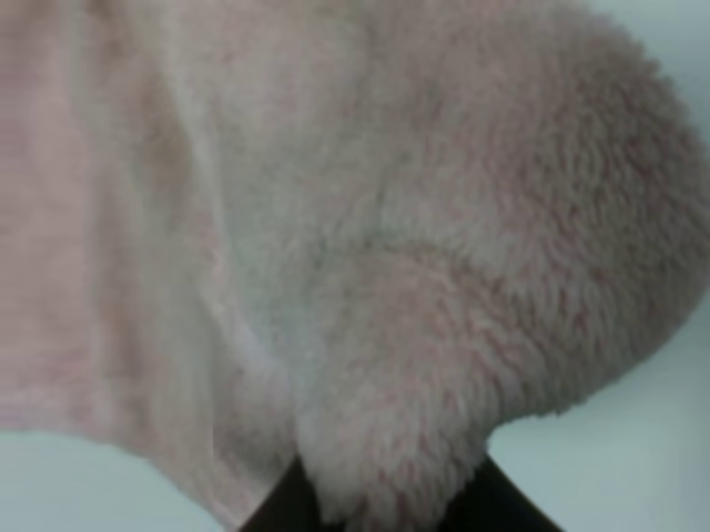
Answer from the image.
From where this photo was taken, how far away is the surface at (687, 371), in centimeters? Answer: 30 cm.
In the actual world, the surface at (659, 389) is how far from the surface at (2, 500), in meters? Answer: 0.27 m.
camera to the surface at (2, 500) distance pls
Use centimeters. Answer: 26 cm.
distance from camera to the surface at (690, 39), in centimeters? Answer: 28 cm.
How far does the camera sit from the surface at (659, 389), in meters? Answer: 0.30 m.
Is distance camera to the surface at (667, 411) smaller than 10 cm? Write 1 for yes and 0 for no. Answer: 0
